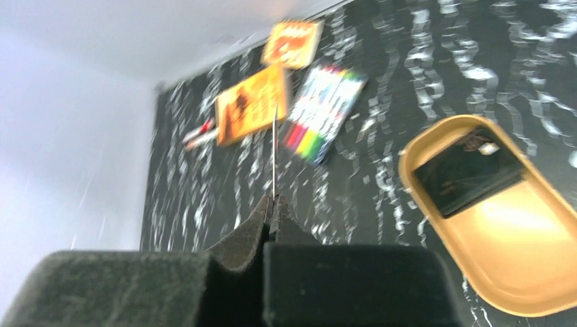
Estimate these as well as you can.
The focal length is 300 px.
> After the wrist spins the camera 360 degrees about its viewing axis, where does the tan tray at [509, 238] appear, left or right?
Right.
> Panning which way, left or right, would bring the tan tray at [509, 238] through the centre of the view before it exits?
Right.
